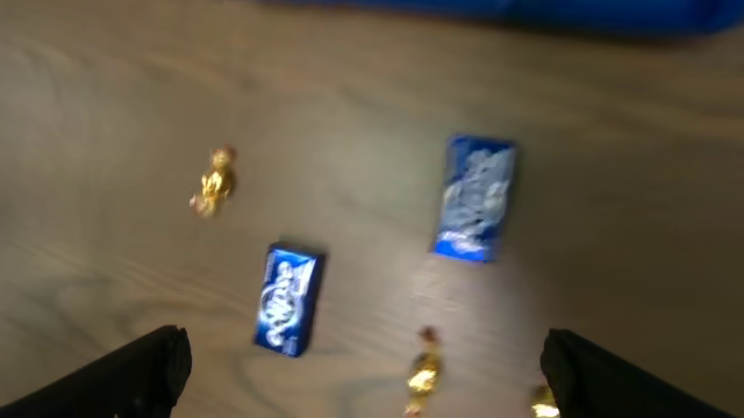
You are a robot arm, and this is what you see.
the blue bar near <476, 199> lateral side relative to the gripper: right
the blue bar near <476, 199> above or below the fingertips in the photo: above
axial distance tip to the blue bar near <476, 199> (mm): 135
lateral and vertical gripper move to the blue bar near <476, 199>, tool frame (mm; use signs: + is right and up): 61, -28
